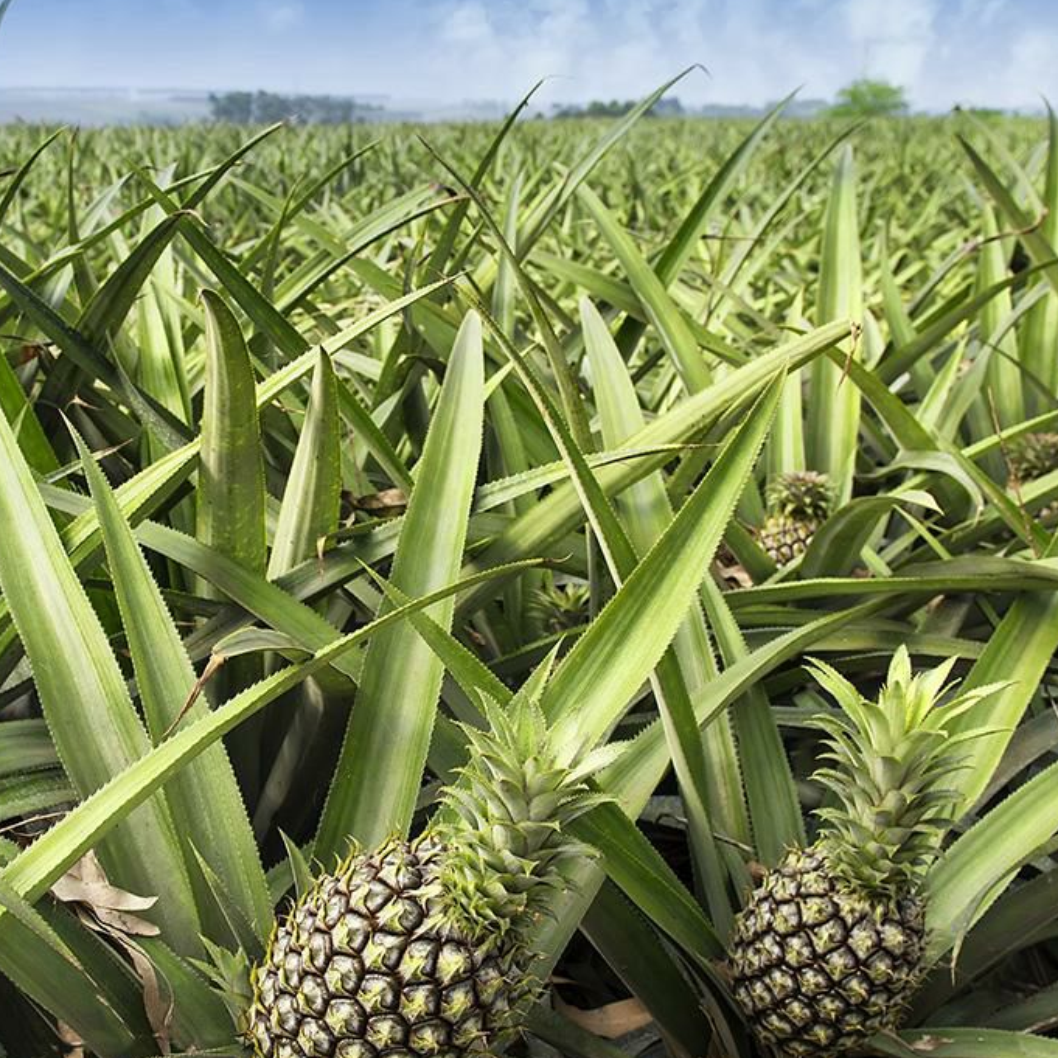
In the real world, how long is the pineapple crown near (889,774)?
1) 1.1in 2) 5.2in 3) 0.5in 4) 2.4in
2) 5.2in
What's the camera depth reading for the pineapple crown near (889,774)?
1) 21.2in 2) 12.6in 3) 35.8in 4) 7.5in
3) 35.8in
